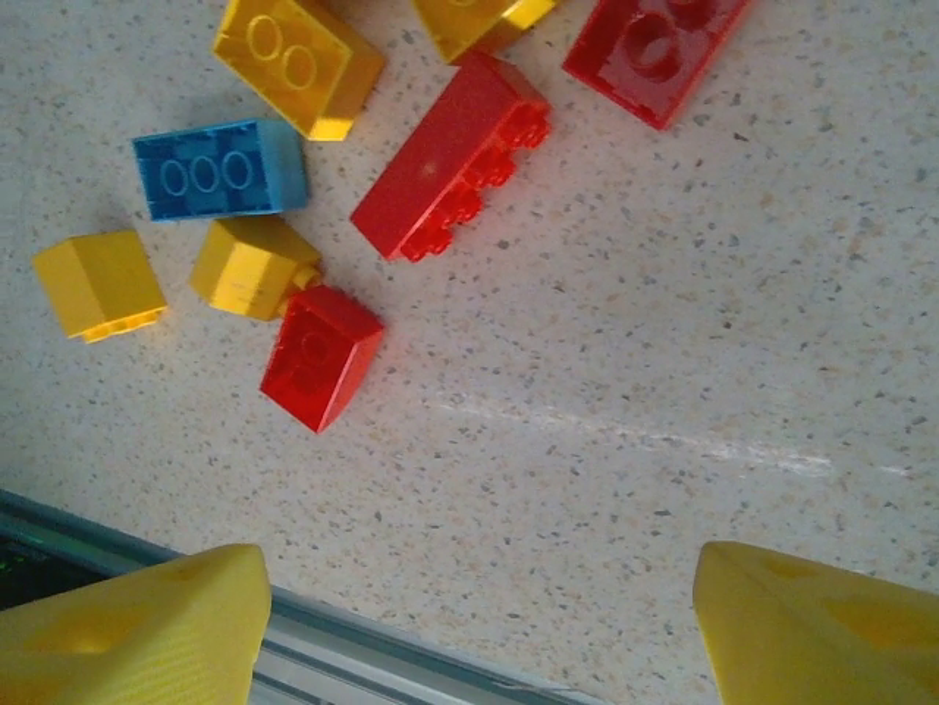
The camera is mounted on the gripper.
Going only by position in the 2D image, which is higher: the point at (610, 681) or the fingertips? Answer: the fingertips
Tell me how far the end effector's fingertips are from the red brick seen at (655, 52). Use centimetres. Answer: 13.1 centimetres
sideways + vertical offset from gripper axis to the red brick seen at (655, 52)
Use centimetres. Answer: right: 4.5 centimetres / up: 7.8 centimetres
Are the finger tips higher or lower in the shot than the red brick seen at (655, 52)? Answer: lower
